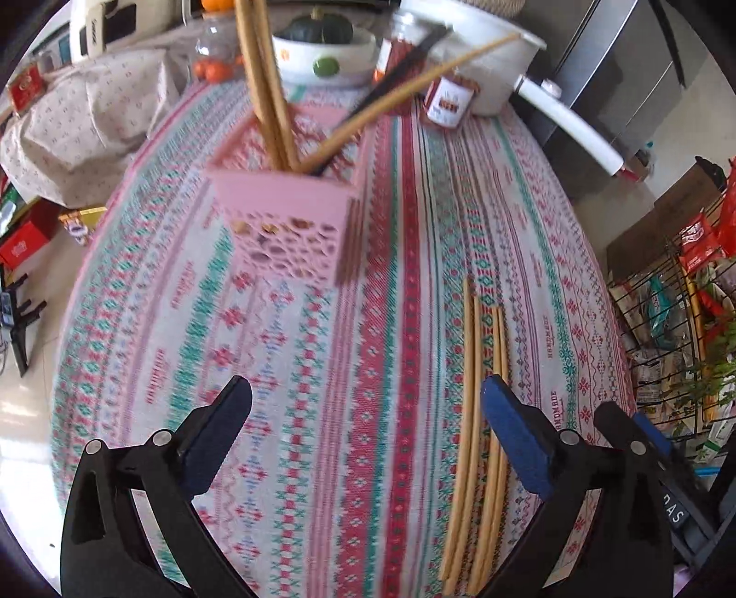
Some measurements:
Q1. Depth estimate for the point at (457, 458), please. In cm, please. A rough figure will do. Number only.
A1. 17

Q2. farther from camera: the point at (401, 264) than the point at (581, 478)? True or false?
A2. True.

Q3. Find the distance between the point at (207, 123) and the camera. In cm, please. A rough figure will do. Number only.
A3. 25

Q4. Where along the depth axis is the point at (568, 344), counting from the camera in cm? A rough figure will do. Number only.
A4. 22

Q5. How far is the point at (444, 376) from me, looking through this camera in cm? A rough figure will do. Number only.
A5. 19

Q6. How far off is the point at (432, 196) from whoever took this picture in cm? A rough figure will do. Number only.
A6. 26

